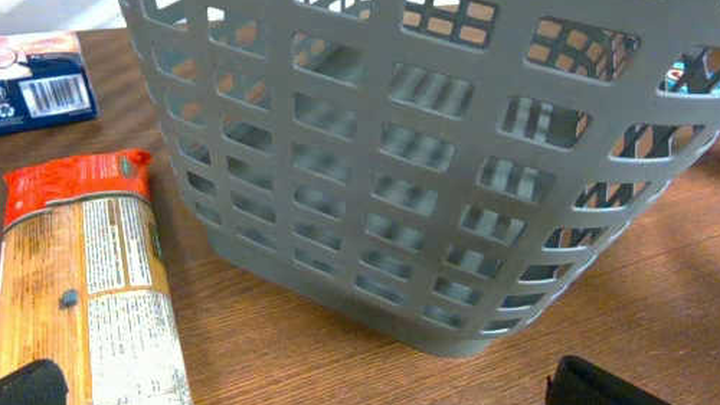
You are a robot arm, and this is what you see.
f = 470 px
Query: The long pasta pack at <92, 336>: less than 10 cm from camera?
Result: no
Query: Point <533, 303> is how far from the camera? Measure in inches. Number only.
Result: 8.3
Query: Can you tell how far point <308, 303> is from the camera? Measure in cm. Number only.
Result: 28.1
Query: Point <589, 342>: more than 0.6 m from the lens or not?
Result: no
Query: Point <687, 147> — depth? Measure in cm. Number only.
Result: 14.2
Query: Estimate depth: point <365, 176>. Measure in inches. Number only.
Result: 7.2
